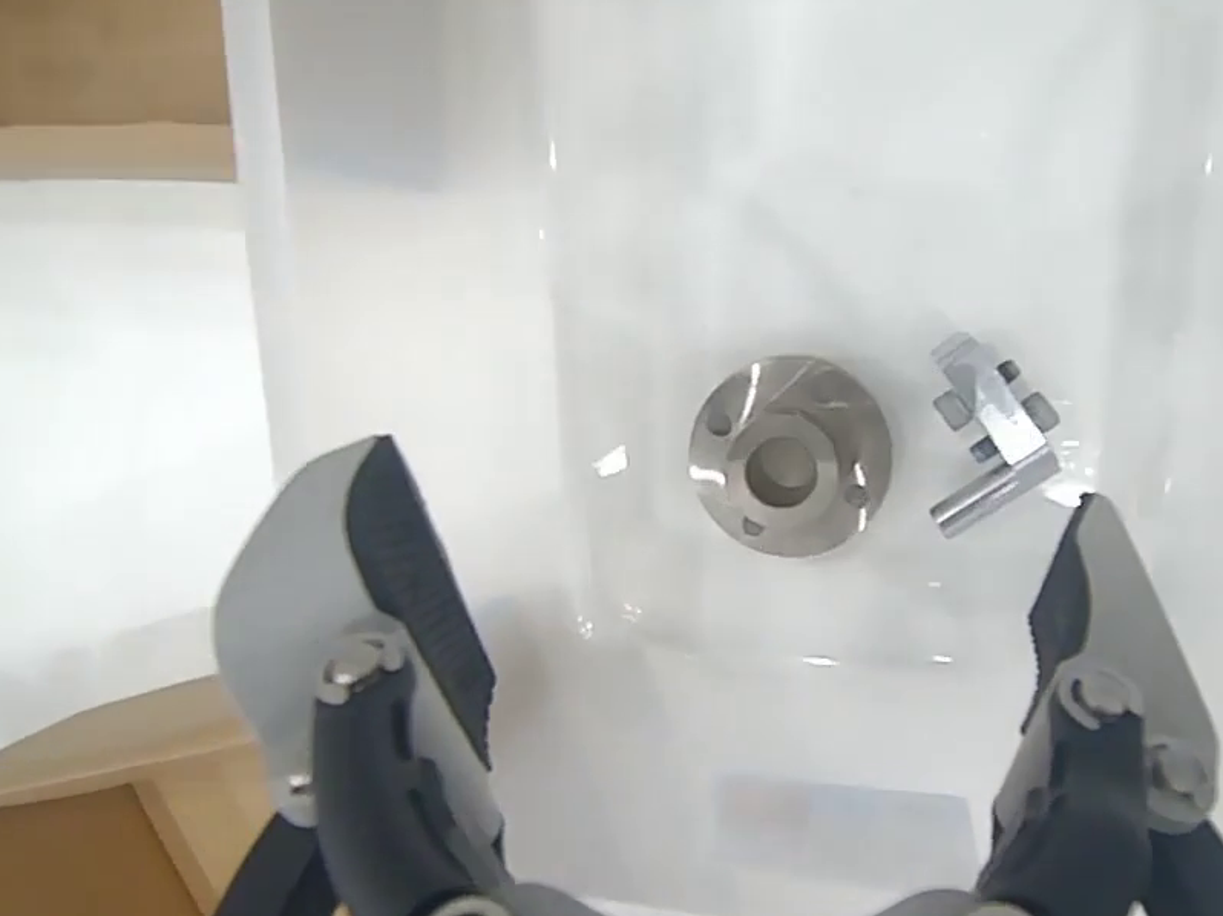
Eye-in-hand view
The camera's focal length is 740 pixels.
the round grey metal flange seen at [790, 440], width approximately 2.0 inches
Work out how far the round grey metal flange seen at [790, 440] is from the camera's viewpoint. approximately 7.4 inches
